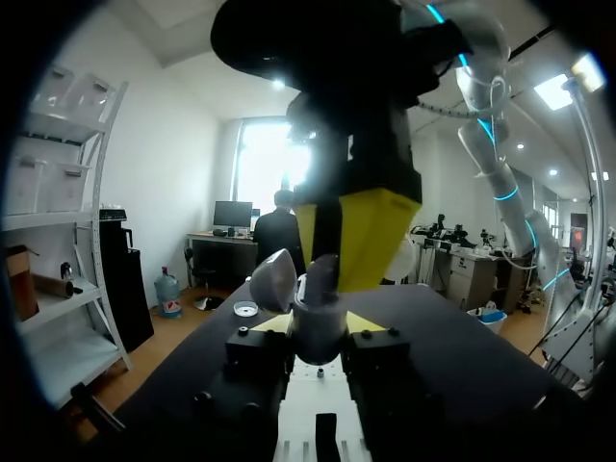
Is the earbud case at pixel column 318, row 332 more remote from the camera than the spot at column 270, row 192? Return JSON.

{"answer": false}

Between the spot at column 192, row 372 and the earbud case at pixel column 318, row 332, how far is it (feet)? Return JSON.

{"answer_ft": 0.9}

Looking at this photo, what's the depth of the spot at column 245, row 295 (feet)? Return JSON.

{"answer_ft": 1.8}

